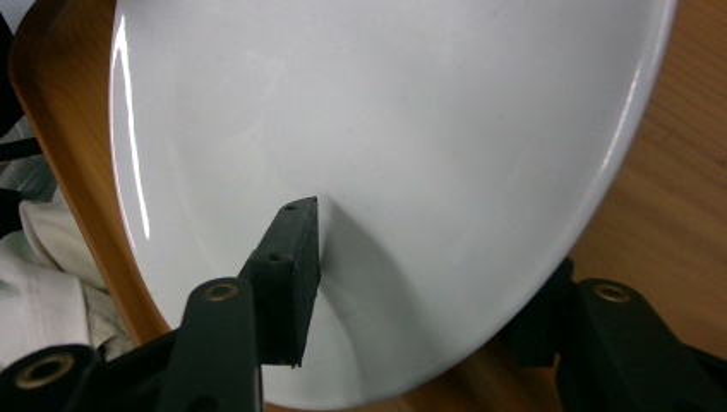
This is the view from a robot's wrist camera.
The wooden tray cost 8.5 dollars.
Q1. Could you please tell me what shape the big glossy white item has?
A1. Round

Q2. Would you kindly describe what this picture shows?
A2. A glossy white plate rests on a brown wooden tray, with black gripper fingers at its near edge and some pale fabric off to the left.

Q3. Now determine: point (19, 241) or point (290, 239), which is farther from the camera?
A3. Point (19, 241)

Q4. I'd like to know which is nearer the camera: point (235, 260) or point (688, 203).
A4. Point (688, 203)

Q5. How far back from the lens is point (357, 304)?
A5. About 8.9 cm

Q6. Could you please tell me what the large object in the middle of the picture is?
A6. A white plate

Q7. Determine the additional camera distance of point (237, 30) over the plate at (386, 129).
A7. About 4.5 cm

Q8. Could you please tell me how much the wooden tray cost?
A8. 8.5 dollars

